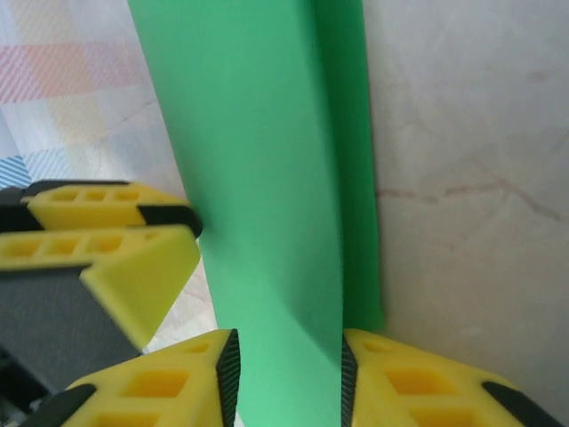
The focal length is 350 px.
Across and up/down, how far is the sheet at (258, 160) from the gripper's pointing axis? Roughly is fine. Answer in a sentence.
Aligning the claw with the sheet at (258, 160) in the tool frame takes 1 centimetre left and 4 centimetres up.
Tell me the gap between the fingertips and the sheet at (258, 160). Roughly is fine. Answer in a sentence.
The gap between the jaw tips and the sheet at (258, 160) is about 5 centimetres.
